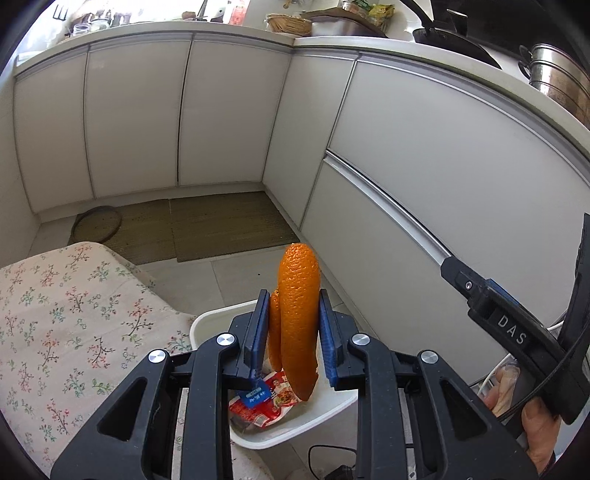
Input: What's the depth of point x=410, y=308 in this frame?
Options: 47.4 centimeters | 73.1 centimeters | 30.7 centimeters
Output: 47.4 centimeters
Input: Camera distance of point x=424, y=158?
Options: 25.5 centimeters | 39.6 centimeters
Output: 39.6 centimeters
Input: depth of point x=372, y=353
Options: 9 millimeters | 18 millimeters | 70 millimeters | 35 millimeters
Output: 70 millimeters
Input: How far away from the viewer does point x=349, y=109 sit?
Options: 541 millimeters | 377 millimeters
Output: 541 millimeters
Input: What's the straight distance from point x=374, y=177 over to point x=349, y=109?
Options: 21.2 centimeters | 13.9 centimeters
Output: 21.2 centimeters
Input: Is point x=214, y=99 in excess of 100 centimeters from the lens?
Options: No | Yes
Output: No
